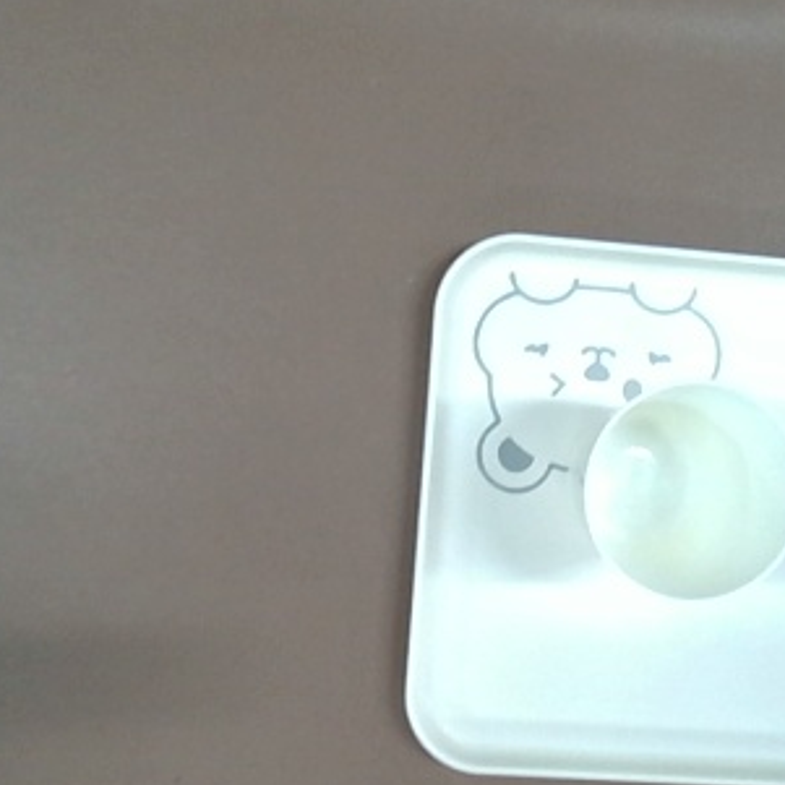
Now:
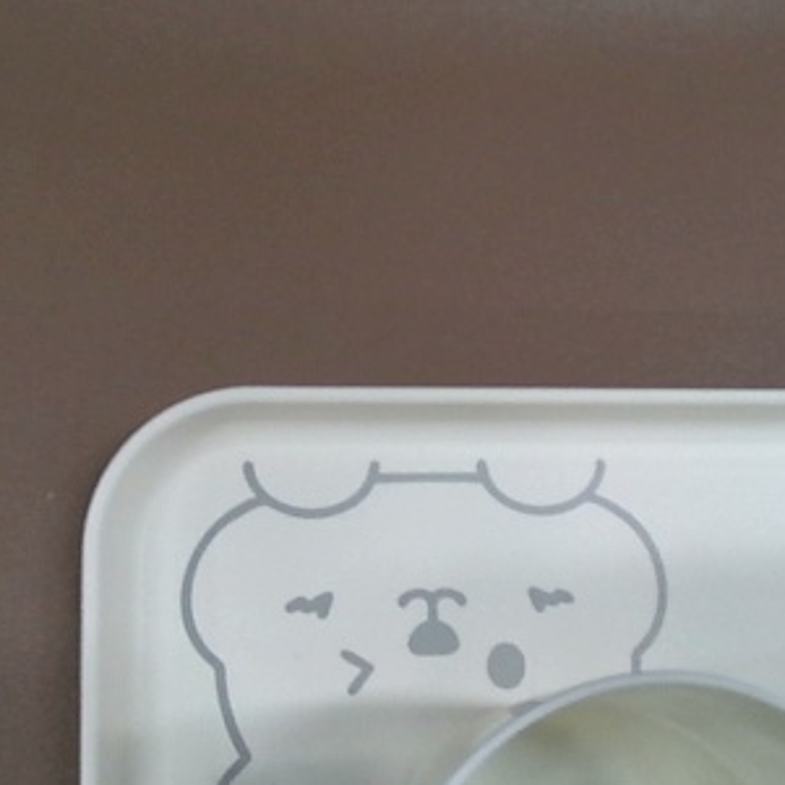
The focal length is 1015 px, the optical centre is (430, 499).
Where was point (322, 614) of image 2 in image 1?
[542, 354]
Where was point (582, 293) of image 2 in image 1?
[698, 194]
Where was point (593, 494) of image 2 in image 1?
[689, 306]
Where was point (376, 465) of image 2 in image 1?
[578, 280]
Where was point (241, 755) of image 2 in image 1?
[496, 419]
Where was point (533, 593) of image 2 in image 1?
[650, 355]
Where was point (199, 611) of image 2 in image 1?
[481, 346]
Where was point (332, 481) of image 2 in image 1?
[554, 286]
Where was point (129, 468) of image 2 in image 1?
[457, 271]
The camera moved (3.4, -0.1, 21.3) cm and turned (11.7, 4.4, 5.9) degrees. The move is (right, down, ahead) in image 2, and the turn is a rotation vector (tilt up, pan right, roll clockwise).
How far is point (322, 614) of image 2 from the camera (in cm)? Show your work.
Match in image 1: (542, 354)
Lens distortion: small
With the camera's turn undone = (542, 354) rotated by (-11.7, -4.4, -5.9) degrees = (458, 556)
Shift in x = 458 - 322 = 136 px
Pixels from centre = 458 - 430 = 28 px
Depth = (focal length × move right - pixels from centre × move ahead) / shift = (1015 × 3.4 - 28 × 21.3) / 136 = (3451 - 596.4) / 136 = 2854.6 / 136 = 21.0 cm
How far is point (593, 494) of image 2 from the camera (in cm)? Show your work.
Match in image 1: (689, 306)
Lens distortion: small
With the camera's turn undone = (689, 306) rotated by (-11.7, -4.4, -5.9) degrees = (593, 496)
Shift in y = 496 - 494 = 2 px, too small to triangulate
Depth by eye ≈ 22.2 cm
